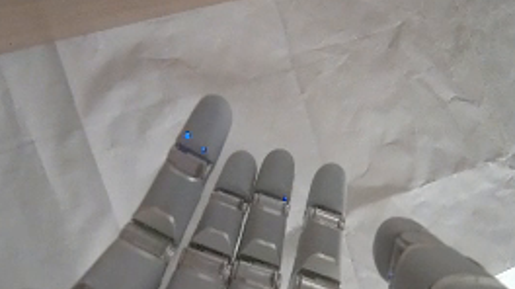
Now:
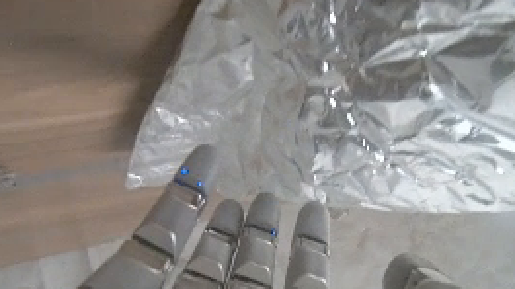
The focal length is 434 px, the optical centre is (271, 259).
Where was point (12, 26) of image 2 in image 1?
out of view
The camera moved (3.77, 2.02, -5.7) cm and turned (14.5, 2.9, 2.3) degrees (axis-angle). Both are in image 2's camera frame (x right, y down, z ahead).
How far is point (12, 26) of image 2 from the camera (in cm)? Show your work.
Same point in image 1: out of view, so can't triangulate
Depth ≈ 24.0 cm
